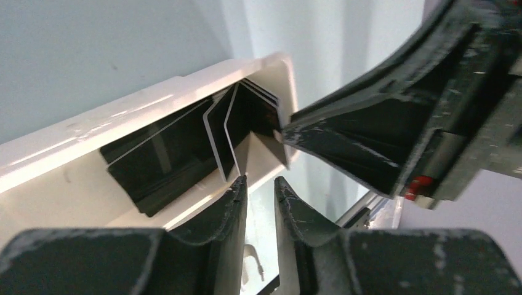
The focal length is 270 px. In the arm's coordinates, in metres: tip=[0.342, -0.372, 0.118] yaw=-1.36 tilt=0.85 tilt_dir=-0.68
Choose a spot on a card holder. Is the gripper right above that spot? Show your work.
Card holder: at (162, 159)
Spot straight below the gripper: (217, 157)
Gap right in the picture ≈ -0.026 m
Gap up in the picture ≈ -0.004 m
Picture right, in the arm's axes = (cos(yaw), sin(yaw)) = (cos(-1.36), sin(-1.36)) = (0.209, -0.978)
Picture up, in the arm's axes = (-sin(yaw), cos(yaw)) = (0.978, 0.209)
Move = gap right * picture right + gap up * picture up = -0.026 * (0.209, -0.978) + (-0.004) * (0.978, 0.209) = (-0.009, 0.025) m
Goal = tip + move = (0.342, -0.372) + (-0.009, 0.025) = (0.333, -0.347) m
Distance to move = sqrt((-0.009)^2 + 0.025^2) = 0.027 m
Lined up (within 0.02 m)? 0.027 >= 0.02, so no
